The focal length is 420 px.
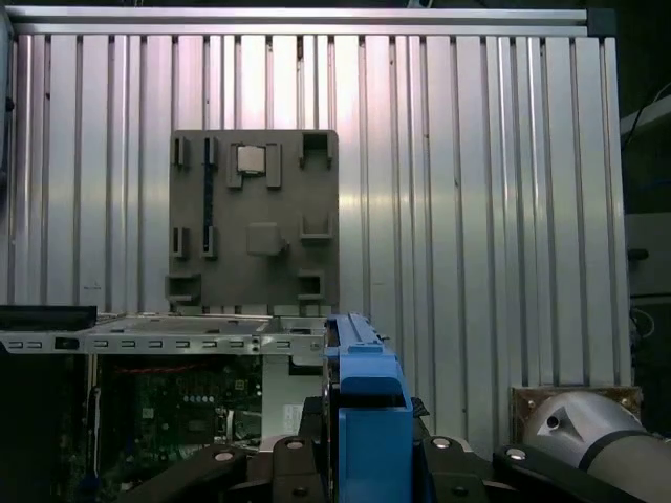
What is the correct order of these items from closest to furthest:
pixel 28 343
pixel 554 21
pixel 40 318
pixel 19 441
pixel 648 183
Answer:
pixel 28 343
pixel 40 318
pixel 19 441
pixel 554 21
pixel 648 183

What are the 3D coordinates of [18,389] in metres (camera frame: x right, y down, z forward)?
(-0.307, 0.130, 0.401)

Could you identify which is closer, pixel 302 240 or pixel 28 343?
pixel 28 343

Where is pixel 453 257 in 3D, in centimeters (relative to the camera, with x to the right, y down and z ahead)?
(15.2, 0.1, 52.7)

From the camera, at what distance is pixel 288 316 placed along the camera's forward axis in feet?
1.683

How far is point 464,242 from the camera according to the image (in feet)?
1.733

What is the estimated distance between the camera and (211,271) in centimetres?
50.9

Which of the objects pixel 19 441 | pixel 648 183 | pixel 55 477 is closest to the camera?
pixel 19 441

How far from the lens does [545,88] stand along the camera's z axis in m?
0.543

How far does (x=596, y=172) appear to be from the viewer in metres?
0.539

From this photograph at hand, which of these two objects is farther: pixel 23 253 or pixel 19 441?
pixel 23 253

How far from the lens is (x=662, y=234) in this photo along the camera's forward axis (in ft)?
3.242

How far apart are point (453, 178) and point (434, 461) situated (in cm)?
47.4

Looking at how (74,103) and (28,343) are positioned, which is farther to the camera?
(74,103)

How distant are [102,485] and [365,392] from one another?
0.508m

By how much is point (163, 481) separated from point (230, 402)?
1.384 feet

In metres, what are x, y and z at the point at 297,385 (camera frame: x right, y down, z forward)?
(-0.031, 0.110, 0.355)

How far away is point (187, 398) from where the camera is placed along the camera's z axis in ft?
1.587

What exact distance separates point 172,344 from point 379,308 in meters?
0.262

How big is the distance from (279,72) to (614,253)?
0.492 meters

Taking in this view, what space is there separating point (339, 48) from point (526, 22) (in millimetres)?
251

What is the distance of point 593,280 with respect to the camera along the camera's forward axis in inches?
20.92

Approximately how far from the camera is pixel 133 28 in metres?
0.525
